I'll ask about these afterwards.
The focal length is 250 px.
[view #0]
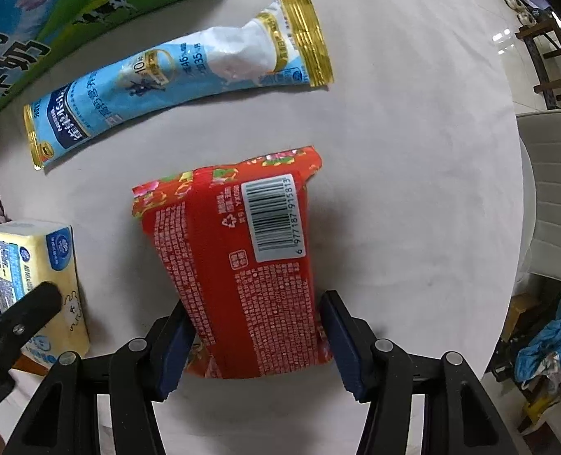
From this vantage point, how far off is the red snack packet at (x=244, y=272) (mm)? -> 83 millimeters.
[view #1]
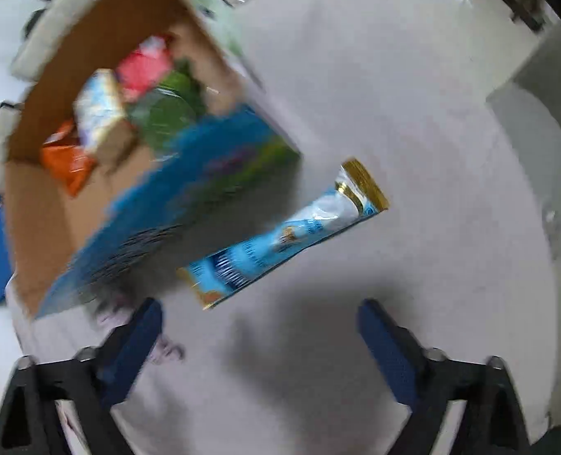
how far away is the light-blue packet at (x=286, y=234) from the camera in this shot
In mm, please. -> 197 millimeters from the camera.
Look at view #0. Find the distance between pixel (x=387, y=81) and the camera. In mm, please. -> Around 97 millimeters.
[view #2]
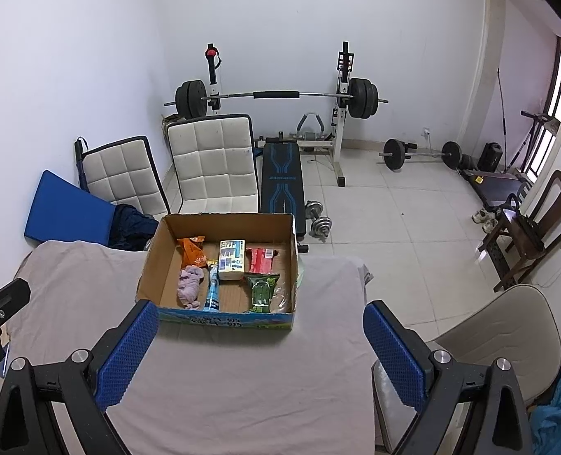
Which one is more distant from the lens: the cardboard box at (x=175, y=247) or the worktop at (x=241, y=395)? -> It would be the cardboard box.
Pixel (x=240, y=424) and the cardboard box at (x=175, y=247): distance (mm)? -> Around 521 millimeters, point to point.
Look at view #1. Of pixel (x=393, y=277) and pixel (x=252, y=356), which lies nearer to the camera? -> The nearer one is pixel (x=393, y=277).
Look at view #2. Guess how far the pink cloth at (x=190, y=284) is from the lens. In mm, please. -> 589 millimeters.
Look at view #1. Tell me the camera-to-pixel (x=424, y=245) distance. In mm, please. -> 184 millimeters, roughly.
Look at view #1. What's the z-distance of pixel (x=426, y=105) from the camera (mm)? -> Around 176 millimeters.
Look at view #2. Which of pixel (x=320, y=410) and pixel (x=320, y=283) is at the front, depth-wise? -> Pixel (x=320, y=410), it seems.
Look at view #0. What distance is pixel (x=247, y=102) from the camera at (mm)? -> Roughly 98 millimeters from the viewpoint.
